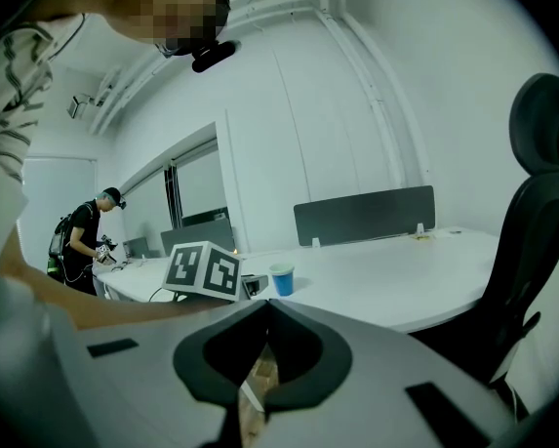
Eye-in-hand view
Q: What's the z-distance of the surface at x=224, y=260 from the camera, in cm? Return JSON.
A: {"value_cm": 18.7}
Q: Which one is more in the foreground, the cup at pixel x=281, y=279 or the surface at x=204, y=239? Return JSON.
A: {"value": "cup at pixel x=281, y=279"}
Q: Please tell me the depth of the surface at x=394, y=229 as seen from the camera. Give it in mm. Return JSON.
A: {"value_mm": 687}
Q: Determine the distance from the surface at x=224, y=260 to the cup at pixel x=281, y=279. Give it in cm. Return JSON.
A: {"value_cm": 24.4}
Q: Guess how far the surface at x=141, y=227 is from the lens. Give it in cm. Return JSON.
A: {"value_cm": 151.9}
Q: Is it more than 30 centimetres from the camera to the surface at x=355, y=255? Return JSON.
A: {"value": true}
